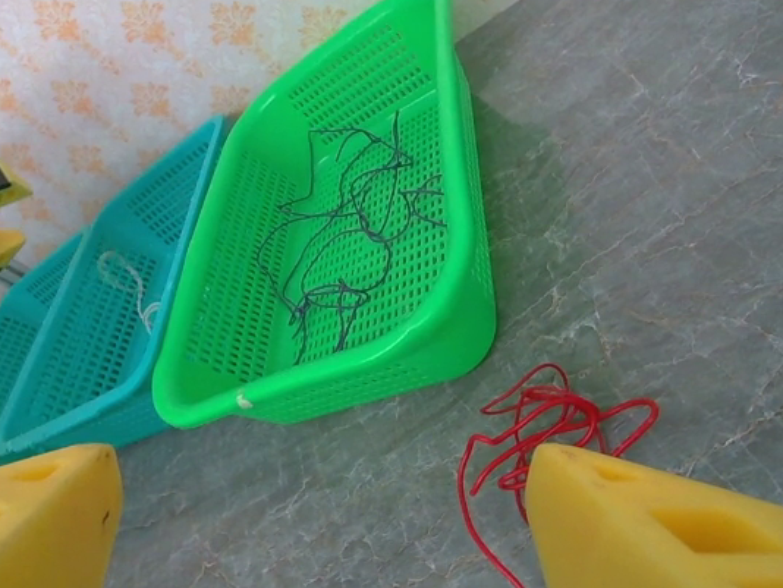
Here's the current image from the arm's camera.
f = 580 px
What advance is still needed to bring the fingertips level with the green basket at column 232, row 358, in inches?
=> 12
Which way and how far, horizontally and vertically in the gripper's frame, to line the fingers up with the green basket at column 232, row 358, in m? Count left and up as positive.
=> (0.07, -0.20)
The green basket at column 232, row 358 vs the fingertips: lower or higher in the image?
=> higher
